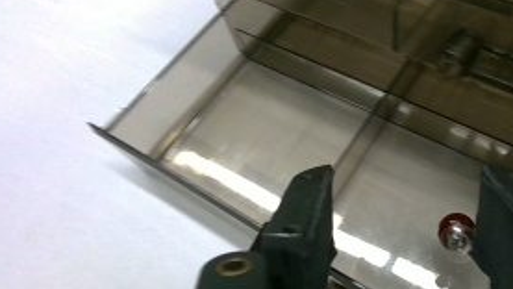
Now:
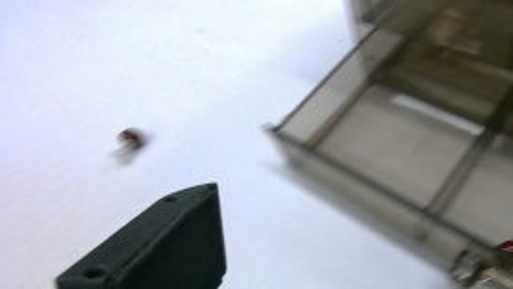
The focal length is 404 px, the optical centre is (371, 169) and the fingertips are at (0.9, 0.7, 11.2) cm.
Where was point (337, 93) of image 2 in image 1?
[204, 72]
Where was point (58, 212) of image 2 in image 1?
out of view
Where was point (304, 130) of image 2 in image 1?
[153, 127]
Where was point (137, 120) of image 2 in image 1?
out of view
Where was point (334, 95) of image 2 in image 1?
[199, 74]
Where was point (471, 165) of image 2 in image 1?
[358, 161]
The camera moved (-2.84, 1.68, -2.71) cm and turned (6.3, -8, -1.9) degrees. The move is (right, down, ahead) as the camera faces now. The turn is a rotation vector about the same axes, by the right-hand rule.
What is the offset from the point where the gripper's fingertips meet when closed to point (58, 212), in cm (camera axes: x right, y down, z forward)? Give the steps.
In image 1: out of view, so can't triangulate
Estimated depth ≈ 20.5 cm
Right of the camera ≈ -16.1 cm
Down from the camera ≈ 2.2 cm
Offset = (right, down, depth) − fingertips = (-16.1, 2.2, 20.5) − (0.9, 0.7, 11.2) = (-17.0, 1.5, 9.3) cm
Between the fingers? no
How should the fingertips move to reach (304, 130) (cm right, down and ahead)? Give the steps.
In image 1: (153, 127)
Lens distortion: small
With the camera's turn undone = (153, 127) rotated by (-6.3, 8, 1.9) degrees = (223, 167)
Shift in x = 223 − 304 = -81 px
Pixels from centre = 223 − 371 = -148 px
Depth = (focal length × move right − pixels from centre × move ahead) / shift = (404 × (-2.84) − (-148) × (-2.71)) / (-81) = (-1147.36 − 401.08) / (-81) = -1548.44 / (-81) = 19.1 cm
Right of the camera = (x − centre x) × depth / focal length = (304 − 371) × 19.1 / 404 = -3.2 cm
Down from the camera = (y − centre y) × depth / focal length = (130 − 169) × 19.1 / 404 = -1.8 cm
Offset = (right, down, depth) − fingertips = (-3.2, -1.8, 19.1) − (0.9, 0.7, 11.2) = (-4.1, -2.5, 7.9) cm
Between the fingers? no
